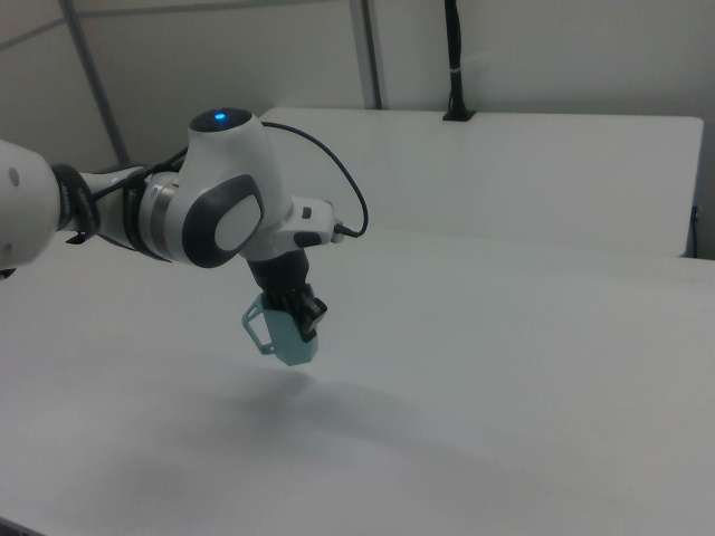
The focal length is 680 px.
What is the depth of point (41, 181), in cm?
53.0
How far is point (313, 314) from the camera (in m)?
0.87
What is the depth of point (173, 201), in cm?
69.6
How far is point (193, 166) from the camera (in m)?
0.71
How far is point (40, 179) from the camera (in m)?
0.53
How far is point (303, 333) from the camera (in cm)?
95.1
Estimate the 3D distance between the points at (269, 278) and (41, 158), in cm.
34.8
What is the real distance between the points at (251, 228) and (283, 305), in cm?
21.0
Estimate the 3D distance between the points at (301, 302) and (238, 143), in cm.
24.5
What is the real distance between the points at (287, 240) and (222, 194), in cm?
12.6
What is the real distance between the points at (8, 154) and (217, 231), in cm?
22.5
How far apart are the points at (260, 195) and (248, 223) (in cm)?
4.6
